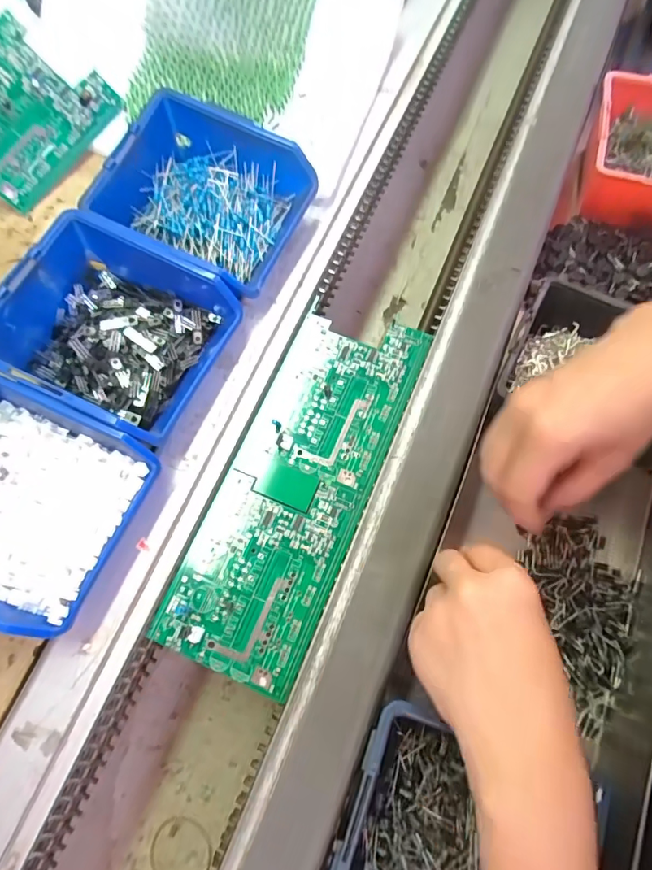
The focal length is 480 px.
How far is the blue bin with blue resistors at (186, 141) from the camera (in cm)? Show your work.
Edges: (122, 138), (290, 235)
Physical size ~ 14.1 cm
Apparent size = sqrt((290 - 122)**2 + (235 - 138)**2) = 194 px
Depth = focal length * physical size / apparent size = 480 * 14.1 / 194 = 34.9 cm
